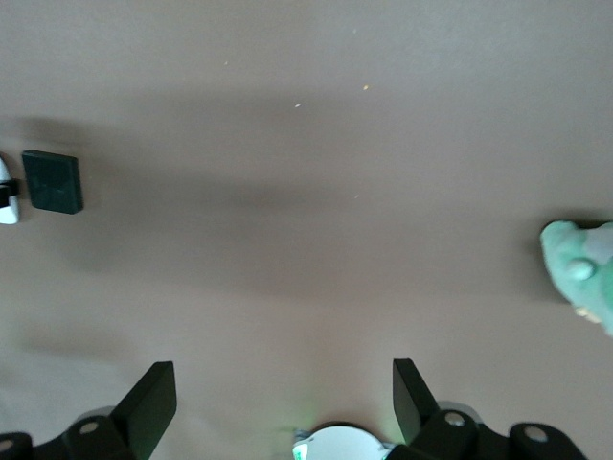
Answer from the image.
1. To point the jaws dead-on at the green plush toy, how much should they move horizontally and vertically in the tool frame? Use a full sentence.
Centering the claw on the green plush toy means moving it 0.312 m to the right and 0.006 m up.
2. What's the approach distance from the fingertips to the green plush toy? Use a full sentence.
In the pointing direction, the distance still to close between the jaws and the green plush toy is 0.244 m.
